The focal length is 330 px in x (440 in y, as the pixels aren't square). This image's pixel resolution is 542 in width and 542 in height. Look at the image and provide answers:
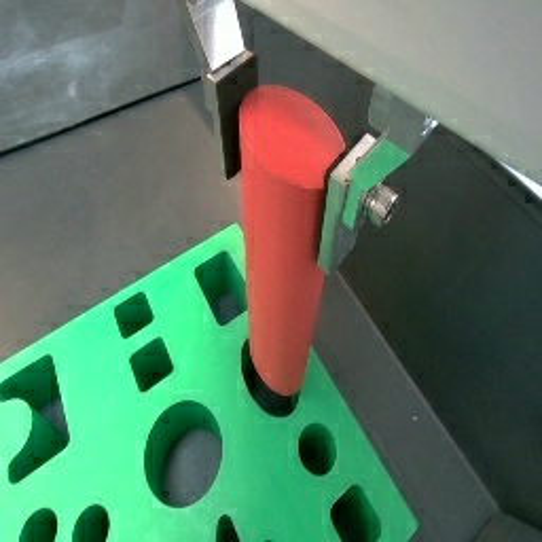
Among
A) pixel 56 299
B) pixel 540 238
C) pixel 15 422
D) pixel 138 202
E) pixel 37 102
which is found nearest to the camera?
pixel 540 238

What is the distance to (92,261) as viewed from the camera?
35.2cm

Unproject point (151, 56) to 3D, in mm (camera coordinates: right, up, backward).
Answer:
(-168, 238, -484)

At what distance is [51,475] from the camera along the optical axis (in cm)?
21.6

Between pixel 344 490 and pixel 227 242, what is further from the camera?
pixel 227 242

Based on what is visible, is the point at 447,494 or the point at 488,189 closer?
the point at 488,189

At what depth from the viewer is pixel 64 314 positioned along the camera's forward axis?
1.055ft

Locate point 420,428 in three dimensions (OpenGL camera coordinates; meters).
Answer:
(0.134, -0.102, -0.283)

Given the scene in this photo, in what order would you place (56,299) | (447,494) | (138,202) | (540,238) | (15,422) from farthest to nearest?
(138,202) → (56,299) → (447,494) → (15,422) → (540,238)

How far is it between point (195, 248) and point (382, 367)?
0.630ft

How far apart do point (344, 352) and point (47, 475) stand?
0.24m

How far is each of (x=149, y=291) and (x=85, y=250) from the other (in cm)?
12.6

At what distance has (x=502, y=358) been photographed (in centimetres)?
23.3

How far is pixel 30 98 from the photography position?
432 mm

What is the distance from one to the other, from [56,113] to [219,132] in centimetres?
41.7

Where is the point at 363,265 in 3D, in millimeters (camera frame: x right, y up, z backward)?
(97, 4, -326)

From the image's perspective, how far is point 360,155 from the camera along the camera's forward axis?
119 millimetres

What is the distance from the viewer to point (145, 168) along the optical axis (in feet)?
1.38

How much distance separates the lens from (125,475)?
217mm

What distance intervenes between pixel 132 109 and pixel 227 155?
397mm

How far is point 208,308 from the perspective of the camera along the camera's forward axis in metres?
0.28

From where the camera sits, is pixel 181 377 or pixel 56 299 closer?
pixel 181 377

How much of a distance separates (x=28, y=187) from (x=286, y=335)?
38.7 centimetres
